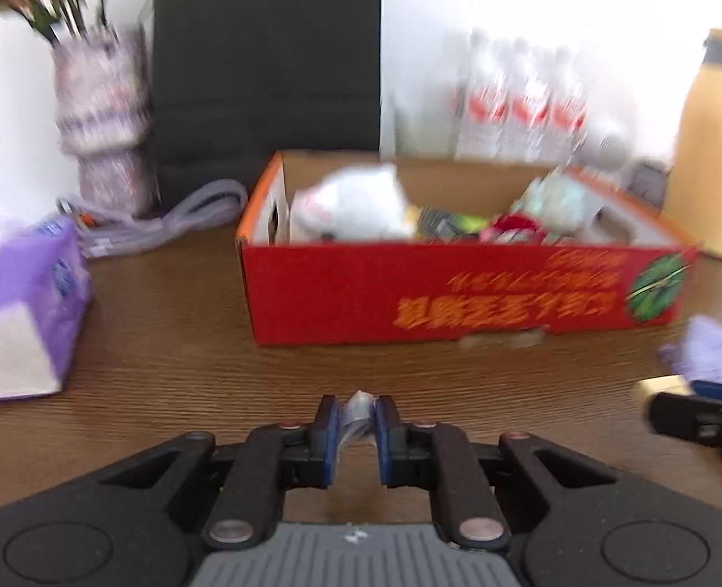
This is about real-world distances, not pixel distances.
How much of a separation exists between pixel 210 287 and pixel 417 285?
168 mm

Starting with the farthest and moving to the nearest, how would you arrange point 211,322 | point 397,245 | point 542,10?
point 542,10 → point 211,322 → point 397,245

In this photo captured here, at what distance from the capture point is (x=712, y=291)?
33.3 centimetres

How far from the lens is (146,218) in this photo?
18.07 inches

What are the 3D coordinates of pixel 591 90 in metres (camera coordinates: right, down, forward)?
(0.346, -0.306, 0.522)

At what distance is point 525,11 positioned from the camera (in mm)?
462

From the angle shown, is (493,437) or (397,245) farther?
(397,245)

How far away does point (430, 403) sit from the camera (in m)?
0.217

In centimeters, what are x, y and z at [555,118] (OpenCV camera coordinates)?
(26.1, -23.5, 49.5)

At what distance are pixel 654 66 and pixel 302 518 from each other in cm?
76.6

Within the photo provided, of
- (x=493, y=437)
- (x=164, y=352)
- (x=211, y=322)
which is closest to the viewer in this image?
(x=493, y=437)

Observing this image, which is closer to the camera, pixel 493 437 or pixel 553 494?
pixel 553 494

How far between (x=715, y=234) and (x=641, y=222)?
234 mm

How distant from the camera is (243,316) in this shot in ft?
0.937

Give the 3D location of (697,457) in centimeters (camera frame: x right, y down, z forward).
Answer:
(18.6, 8.9, 16.8)

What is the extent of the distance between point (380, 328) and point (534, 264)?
0.100m

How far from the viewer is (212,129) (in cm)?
41.9

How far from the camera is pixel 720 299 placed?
1.047 ft

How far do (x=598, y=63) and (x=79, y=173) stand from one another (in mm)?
738

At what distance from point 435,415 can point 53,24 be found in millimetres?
551

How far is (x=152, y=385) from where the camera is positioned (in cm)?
22.0

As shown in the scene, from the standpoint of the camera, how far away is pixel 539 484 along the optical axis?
69mm

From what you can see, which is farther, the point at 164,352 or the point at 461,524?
the point at 164,352
